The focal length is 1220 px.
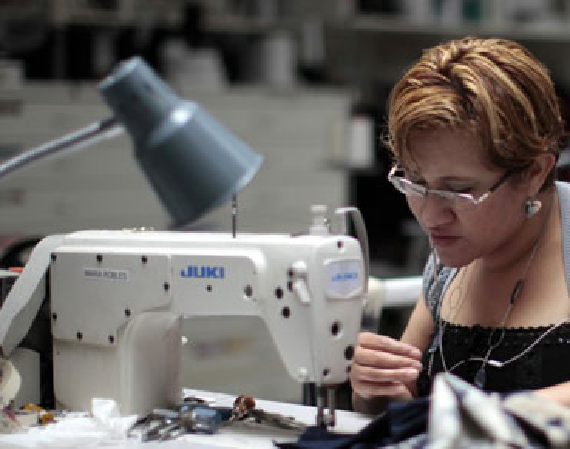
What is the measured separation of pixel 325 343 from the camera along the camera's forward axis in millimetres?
1594

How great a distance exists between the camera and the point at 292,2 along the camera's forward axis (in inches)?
219

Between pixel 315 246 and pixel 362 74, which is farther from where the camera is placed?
pixel 362 74

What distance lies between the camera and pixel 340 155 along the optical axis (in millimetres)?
5254

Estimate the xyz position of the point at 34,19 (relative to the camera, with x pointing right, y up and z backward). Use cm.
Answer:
(-96, 79, -480)

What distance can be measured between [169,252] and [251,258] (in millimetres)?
135

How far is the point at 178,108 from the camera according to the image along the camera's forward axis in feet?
4.58

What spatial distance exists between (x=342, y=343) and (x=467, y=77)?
1.41 ft

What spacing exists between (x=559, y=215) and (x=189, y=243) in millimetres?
584

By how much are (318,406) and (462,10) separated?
459 cm

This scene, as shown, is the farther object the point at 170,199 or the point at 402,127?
the point at 402,127

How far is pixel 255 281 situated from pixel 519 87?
491 mm

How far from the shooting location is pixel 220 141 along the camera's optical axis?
1.39 meters

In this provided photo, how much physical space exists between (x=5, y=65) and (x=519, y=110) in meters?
3.10

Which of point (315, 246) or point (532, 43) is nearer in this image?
point (315, 246)

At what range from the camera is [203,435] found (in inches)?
65.4

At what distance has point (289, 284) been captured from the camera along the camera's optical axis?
1.60m

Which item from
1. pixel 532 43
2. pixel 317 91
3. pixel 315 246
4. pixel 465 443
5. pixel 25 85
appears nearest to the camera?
pixel 465 443

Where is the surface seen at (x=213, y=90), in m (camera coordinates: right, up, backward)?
(-0.28, 0.54, -4.93)

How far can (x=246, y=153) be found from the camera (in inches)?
55.2

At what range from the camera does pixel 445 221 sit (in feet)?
5.73

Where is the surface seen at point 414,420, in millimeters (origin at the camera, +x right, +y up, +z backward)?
(154, -233, -1446)

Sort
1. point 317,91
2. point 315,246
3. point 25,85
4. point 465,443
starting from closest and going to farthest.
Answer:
point 465,443 < point 315,246 < point 25,85 < point 317,91
